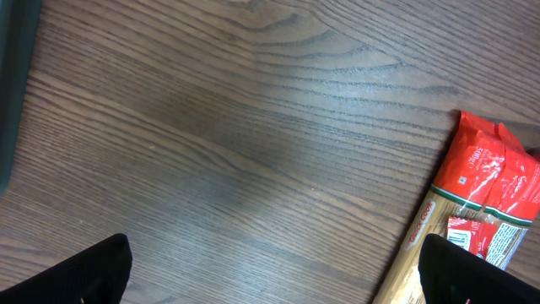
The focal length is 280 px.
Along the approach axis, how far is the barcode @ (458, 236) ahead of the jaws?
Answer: 0.093 meters
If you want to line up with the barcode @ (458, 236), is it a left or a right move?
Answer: Right
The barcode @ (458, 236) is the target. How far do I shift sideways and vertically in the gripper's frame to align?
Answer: 0.148 meters to the right / 0.081 meters down
